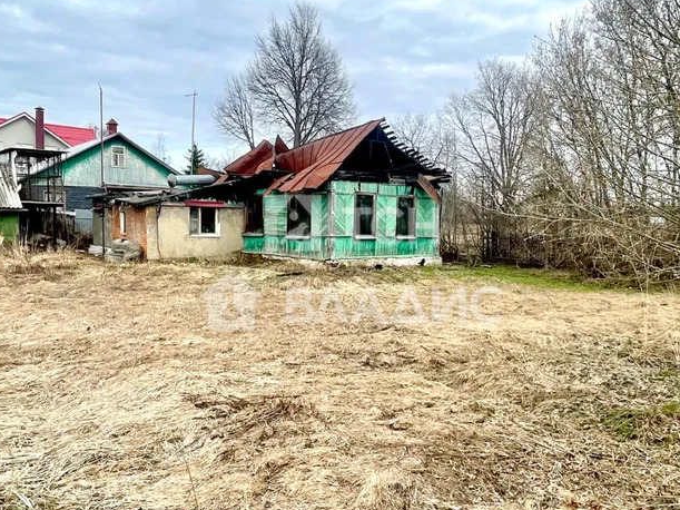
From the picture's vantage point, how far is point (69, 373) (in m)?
4.99

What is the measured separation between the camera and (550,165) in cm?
369

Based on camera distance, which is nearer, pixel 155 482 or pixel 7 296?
pixel 155 482

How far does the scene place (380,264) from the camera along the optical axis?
15.4m

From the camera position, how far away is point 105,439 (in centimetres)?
352

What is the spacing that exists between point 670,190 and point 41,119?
1122 inches

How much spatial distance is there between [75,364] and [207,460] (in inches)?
111

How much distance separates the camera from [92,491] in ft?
9.32

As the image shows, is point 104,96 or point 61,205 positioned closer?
point 61,205

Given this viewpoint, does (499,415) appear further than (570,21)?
No

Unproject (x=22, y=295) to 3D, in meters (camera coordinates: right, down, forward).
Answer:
(-6.07, 0.78, 9.75)

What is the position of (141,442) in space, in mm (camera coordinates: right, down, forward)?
(-1360, 1292, 3491)

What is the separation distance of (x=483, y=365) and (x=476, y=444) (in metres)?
1.98

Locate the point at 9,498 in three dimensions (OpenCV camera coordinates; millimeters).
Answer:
(-1781, 1313, 2739)

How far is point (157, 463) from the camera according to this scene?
3198 mm

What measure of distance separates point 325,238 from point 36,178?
51.1 feet

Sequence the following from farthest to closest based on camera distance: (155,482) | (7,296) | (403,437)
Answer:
(7,296), (403,437), (155,482)

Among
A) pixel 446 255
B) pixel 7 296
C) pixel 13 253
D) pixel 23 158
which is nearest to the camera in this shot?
pixel 7 296

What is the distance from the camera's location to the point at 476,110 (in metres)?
22.8

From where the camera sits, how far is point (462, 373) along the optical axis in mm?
5108

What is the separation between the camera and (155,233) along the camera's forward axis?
16.4 m

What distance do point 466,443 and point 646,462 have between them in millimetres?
1124

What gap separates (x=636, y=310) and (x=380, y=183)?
26.8 ft
